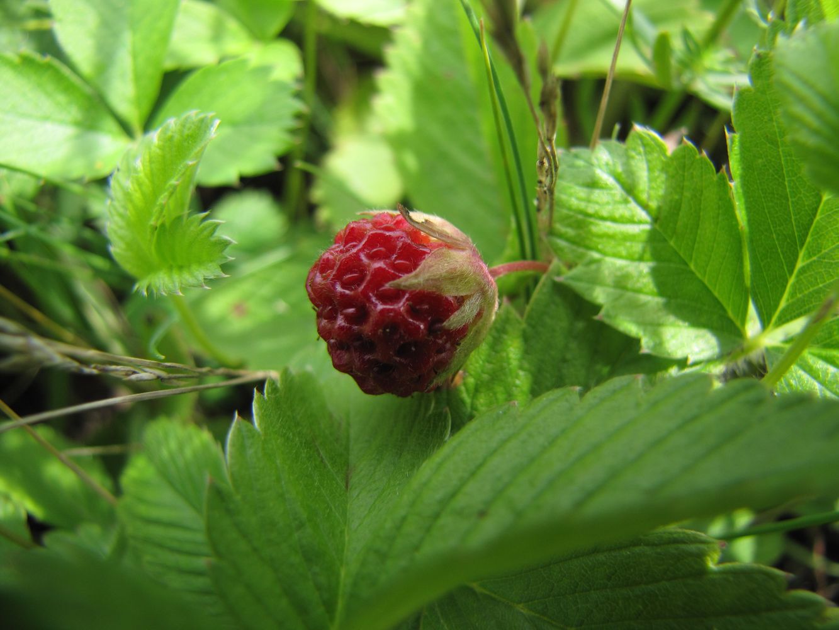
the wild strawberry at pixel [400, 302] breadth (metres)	0.013
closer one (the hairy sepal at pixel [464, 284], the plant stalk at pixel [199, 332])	hairy sepal
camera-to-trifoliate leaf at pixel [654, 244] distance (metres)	0.059
